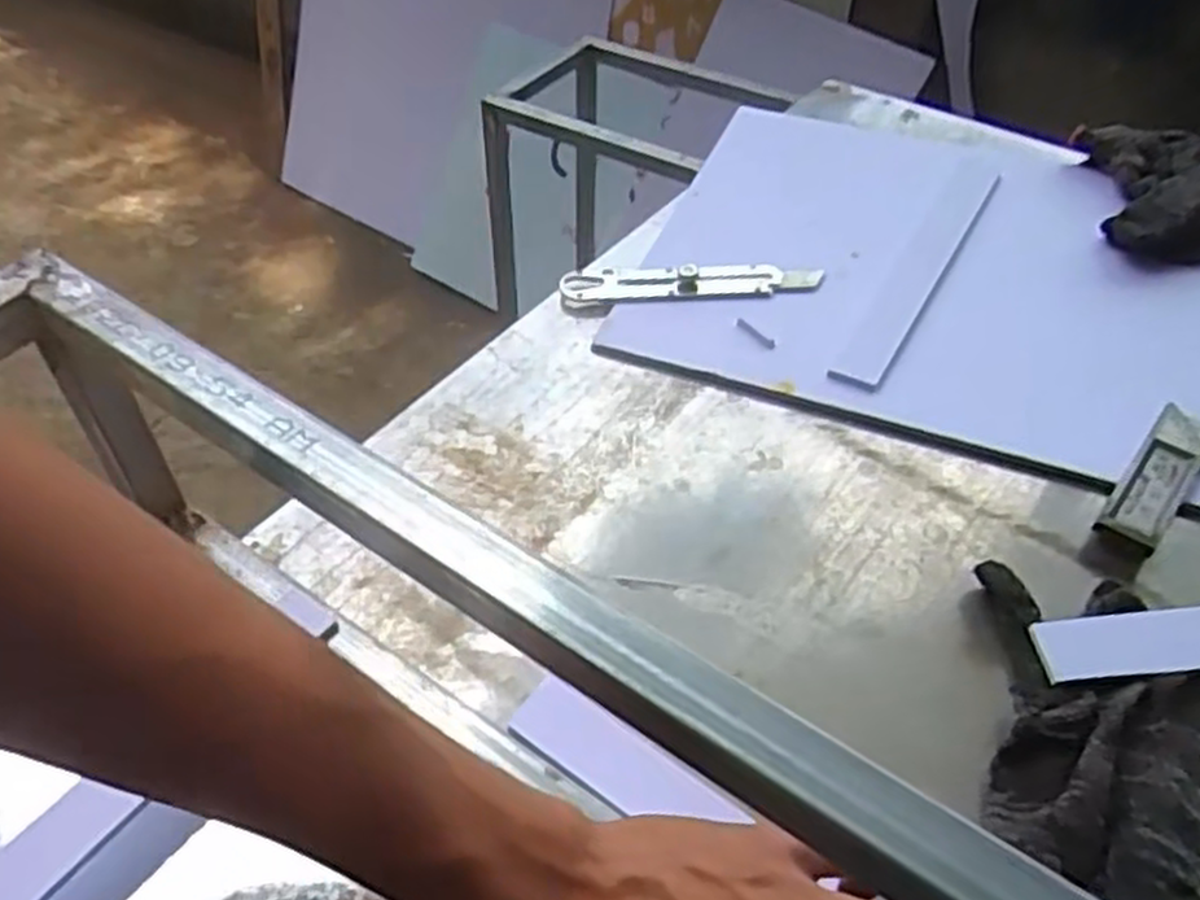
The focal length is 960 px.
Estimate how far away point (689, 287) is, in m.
0.577
